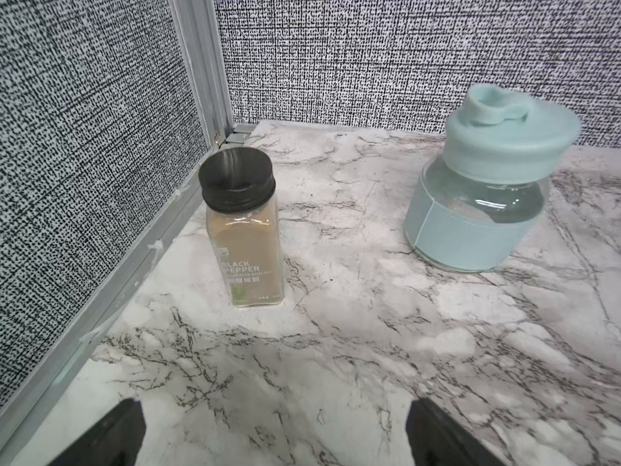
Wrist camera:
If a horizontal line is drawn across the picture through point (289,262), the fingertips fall below it.
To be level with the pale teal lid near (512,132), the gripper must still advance 11 centimetres.
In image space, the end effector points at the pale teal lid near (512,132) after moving up.
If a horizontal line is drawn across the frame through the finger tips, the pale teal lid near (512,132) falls above it.
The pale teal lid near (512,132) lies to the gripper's right.
